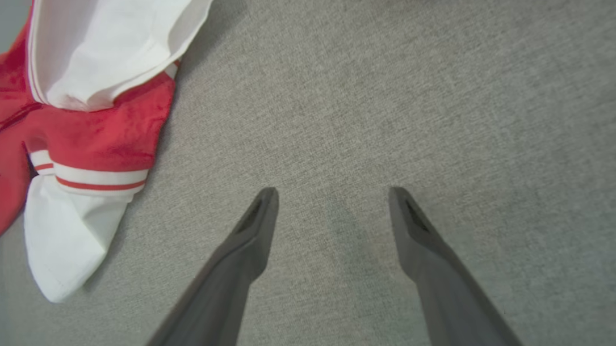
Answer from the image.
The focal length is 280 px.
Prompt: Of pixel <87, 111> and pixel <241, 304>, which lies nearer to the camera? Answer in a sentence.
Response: Pixel <241, 304> sits closer.

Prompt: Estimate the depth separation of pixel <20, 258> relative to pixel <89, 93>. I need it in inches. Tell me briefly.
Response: 4.7 inches behind.

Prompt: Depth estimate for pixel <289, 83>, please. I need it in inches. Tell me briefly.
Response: Around 5.3 inches.

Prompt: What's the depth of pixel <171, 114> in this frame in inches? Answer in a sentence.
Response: It's 6.7 inches away.

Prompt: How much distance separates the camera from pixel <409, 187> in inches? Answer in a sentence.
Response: It's roughly 4.4 inches from the lens.

